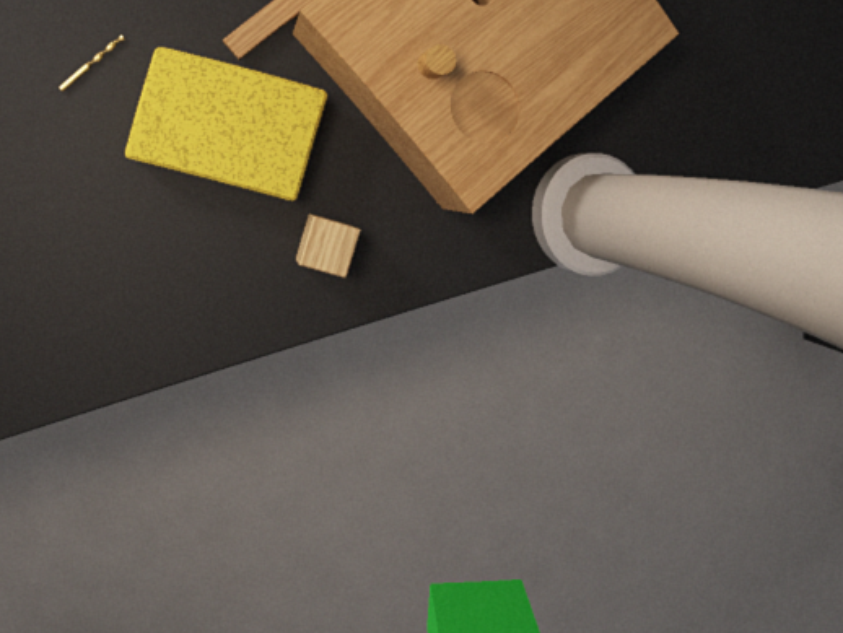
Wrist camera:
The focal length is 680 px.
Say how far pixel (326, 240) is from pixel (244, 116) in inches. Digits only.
4
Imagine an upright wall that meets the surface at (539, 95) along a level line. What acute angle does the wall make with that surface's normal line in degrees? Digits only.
0
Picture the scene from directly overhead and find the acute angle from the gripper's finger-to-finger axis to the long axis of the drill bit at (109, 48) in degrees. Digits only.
38
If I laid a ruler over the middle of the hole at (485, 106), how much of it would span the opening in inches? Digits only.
2
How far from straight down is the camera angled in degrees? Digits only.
18
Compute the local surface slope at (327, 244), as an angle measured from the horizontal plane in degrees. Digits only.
0
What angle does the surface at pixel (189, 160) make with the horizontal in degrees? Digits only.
1
